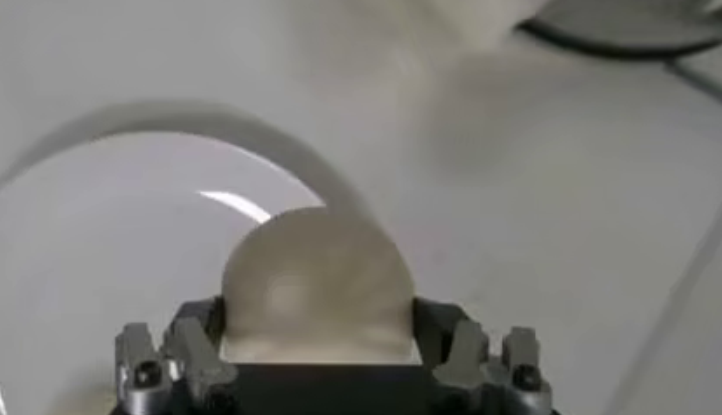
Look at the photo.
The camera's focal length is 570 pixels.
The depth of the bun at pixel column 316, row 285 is 22.0 cm.
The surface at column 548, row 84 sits 46.3 cm from the camera.
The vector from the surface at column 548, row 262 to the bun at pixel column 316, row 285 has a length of 30.7 cm.
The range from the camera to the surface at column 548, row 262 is 47.8 cm.
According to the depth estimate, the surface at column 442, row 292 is 45.7 cm from the camera.
